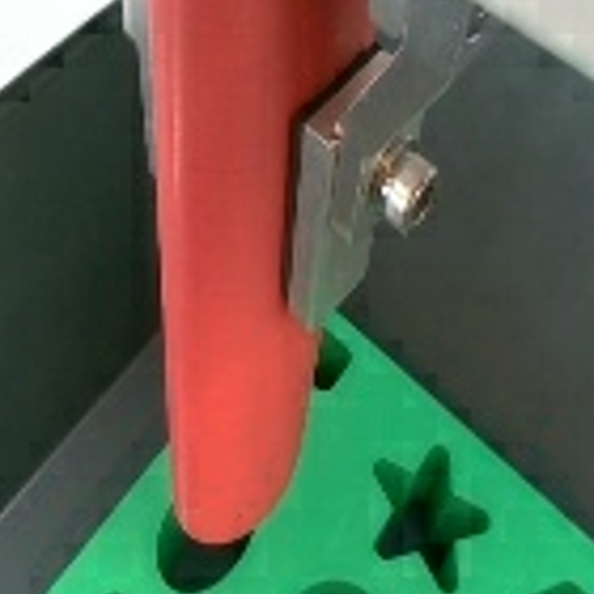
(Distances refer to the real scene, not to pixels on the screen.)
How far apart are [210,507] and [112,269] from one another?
205mm

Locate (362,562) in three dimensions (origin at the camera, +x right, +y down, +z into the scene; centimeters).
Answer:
(3.0, 9.2, 30.5)

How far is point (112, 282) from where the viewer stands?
0.371 meters

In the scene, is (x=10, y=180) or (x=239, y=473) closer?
(x=239, y=473)

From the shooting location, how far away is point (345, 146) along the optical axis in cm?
11.9

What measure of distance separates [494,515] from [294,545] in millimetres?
96

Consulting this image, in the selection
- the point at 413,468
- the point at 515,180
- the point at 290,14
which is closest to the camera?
the point at 290,14

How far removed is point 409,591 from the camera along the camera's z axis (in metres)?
0.300

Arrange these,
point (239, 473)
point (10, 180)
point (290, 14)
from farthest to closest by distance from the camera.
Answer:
point (10, 180) → point (239, 473) → point (290, 14)

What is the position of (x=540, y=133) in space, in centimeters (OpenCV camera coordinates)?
(12.1, -6.1, 35.0)

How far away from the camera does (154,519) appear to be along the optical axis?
303 mm

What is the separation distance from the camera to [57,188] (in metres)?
0.326

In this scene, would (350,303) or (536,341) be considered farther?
(350,303)

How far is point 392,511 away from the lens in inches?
13.59

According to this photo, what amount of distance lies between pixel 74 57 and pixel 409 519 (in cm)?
25.0

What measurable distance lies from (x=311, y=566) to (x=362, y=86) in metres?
0.218

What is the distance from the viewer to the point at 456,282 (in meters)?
0.372

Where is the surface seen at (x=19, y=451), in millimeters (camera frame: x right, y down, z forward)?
(-153, 64, 347)

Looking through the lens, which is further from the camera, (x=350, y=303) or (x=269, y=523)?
(x=350, y=303)

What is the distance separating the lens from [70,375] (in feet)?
1.192

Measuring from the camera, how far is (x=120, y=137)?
0.349 metres

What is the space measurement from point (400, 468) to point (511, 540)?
55mm
